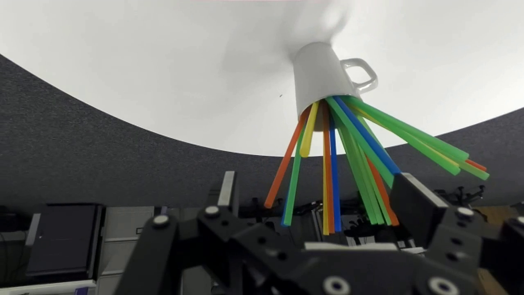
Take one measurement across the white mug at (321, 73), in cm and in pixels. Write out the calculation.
Real size ≈ 10.0 cm
Opposite edges: (294, 82), (364, 61)
Size in the image = sqrt((364 - 294)^2 + (82 - 61)^2) = 73 px
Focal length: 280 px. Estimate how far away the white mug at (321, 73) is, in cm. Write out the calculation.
Depth = focal length * real size / size in the image = 280 * 10.0 / 73 = 38.4 cm
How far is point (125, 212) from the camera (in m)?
2.982
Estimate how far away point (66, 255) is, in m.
2.533
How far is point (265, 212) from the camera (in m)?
3.580
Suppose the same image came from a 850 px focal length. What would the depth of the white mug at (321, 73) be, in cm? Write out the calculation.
Depth = focal length * real size / size in the image = 850 * 10.0 / 73 = 116.4 cm
